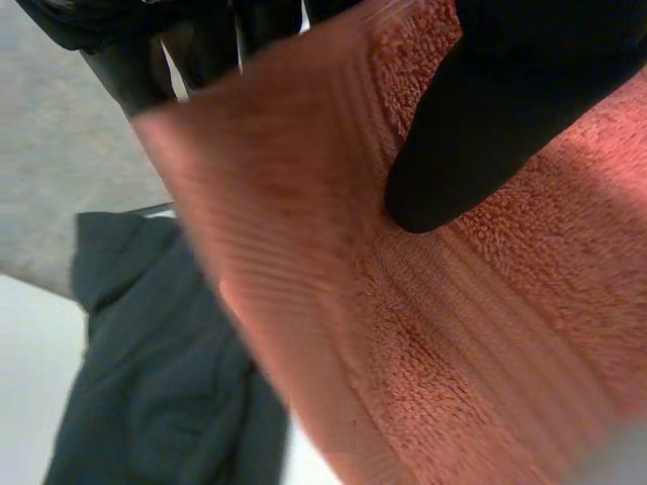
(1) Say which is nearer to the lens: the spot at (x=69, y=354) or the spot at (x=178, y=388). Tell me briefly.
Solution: the spot at (x=178, y=388)
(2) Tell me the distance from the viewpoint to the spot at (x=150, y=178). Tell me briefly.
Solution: 26.6 in.
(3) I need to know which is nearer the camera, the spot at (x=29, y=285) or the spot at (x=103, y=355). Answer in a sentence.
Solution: The spot at (x=103, y=355) is closer.
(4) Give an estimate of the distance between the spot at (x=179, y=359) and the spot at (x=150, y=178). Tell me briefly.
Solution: Just about 19.3 in.
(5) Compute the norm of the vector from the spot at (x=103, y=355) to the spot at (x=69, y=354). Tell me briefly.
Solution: Looks like 14.2 in.
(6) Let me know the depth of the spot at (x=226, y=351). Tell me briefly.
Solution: About 10.3 in from the camera.
